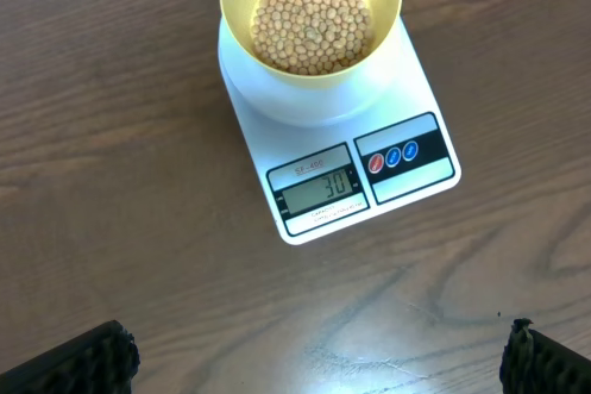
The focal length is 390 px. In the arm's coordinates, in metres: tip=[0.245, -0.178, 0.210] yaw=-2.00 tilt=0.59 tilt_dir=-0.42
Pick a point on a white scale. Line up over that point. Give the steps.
White scale: at (350, 143)
Spot straight below the gripper: (321, 293)
Error right in the picture: about 0.021 m
Error up in the picture: about 0.117 m
Picture right, in the arm's axes = (cos(yaw), sin(yaw)) = (cos(-2.00), sin(-2.00)) = (-0.416, -0.909)
Picture up, in the arm's axes = (-sin(yaw), cos(yaw)) = (0.909, -0.416)
Move = error right * picture right + error up * picture up = 0.021 * (-0.416, -0.909) + 0.117 * (0.909, -0.416) = (0.098, -0.068) m
Target = tip + move = (0.245, -0.178) + (0.098, -0.068) = (0.343, -0.246) m
Length of the move = sqrt(0.098^2 + (-0.068)^2) = 0.119 m
Lined up before moving (within 0.02 m)? 0.119 >= 0.02, so no
